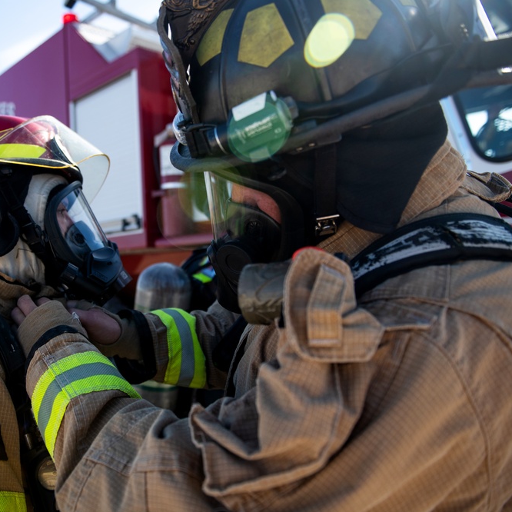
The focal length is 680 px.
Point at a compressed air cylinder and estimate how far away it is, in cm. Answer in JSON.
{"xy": [161, 297], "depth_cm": 175.9}
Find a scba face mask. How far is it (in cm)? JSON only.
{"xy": [240, 233], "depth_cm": 93.9}
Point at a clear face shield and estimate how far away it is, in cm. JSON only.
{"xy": [48, 151], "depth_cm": 118.6}
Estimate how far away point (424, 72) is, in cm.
81.5
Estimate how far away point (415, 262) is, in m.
0.759
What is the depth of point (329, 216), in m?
0.862
